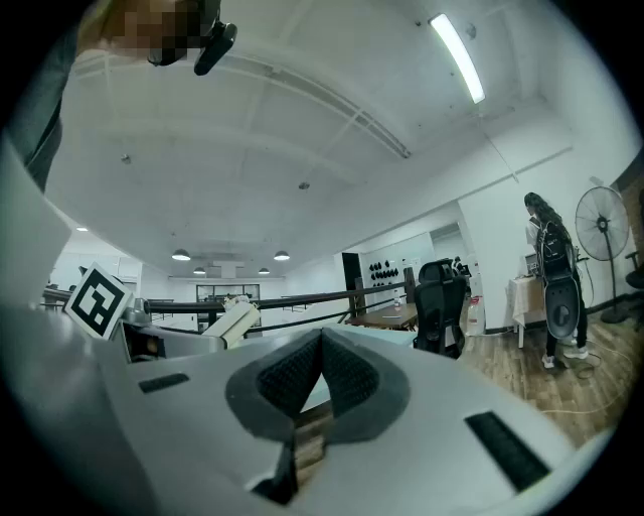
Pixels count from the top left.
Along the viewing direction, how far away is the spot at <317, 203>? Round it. 4.1 metres
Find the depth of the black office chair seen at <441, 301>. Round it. 1.0 metres
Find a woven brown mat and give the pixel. not found
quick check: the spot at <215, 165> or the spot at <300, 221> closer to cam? the spot at <215, 165>
